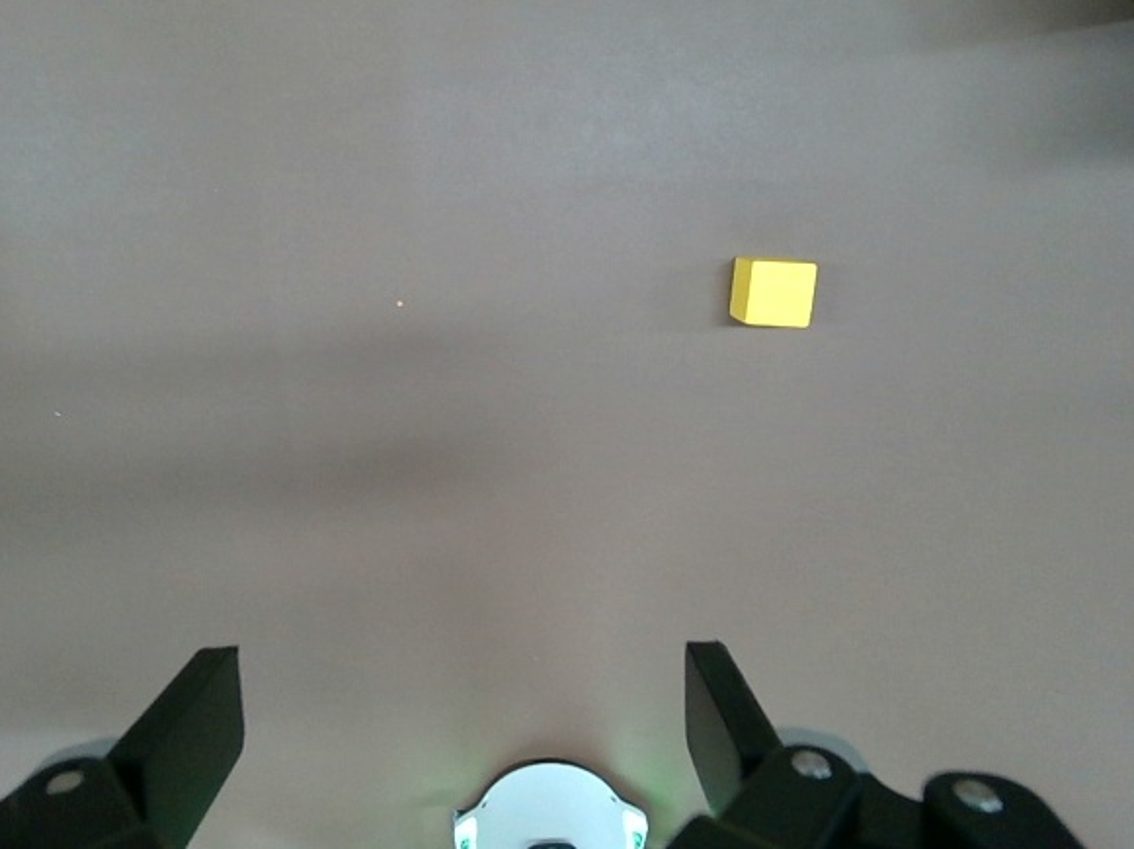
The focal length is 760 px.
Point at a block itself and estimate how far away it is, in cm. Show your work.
Pixel: (771, 291)
Opposite edges: (733, 289), (813, 295)
Size in the image = sqrt((813 - 733)^2 + (295 - 289)^2) = 80 px
True size ≈ 5.9 cm
Depth = focal length * true size / size in the image = 760 * 5.9 / 80 = 56.0 cm
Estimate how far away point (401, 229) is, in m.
0.611
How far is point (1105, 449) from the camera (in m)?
0.645
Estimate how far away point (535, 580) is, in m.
0.682
